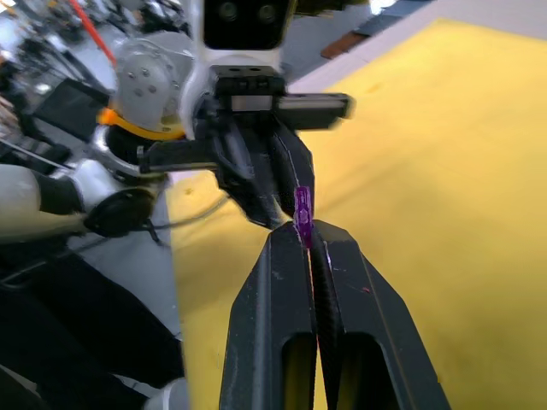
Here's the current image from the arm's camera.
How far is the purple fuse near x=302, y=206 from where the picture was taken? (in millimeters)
95 mm.
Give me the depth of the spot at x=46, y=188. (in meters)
0.278 m.
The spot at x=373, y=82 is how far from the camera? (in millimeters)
483 mm.
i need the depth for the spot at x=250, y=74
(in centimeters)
15.6 cm.
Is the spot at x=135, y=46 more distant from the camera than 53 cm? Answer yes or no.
No.
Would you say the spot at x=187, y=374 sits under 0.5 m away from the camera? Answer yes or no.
Yes.
